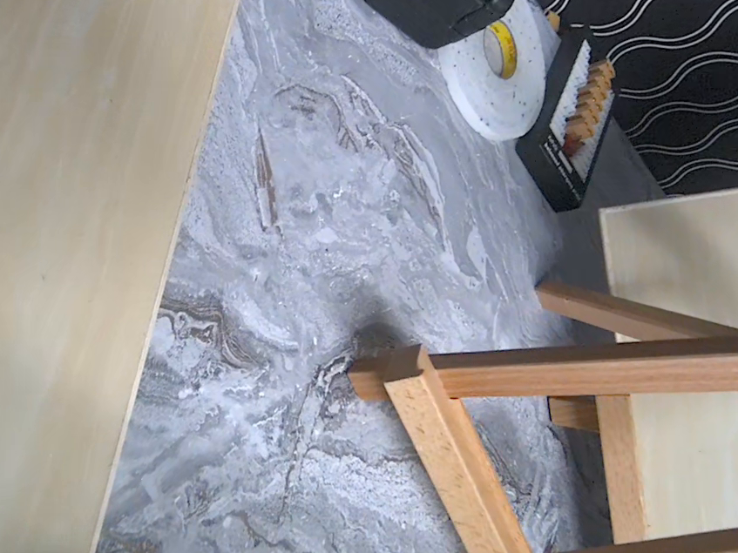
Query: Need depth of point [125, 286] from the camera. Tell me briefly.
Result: Depth: 9.7 in.
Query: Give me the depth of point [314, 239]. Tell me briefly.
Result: 13.1 in, roughly.
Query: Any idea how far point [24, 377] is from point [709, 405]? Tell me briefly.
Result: The distance is about 17.1 in.
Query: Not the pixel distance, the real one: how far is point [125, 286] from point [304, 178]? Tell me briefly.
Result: roughly 4.8 in
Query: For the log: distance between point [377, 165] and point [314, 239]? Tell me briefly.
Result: My estimate is 2.8 in.
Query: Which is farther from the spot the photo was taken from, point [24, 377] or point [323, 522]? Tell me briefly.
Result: The farther one is point [323, 522].
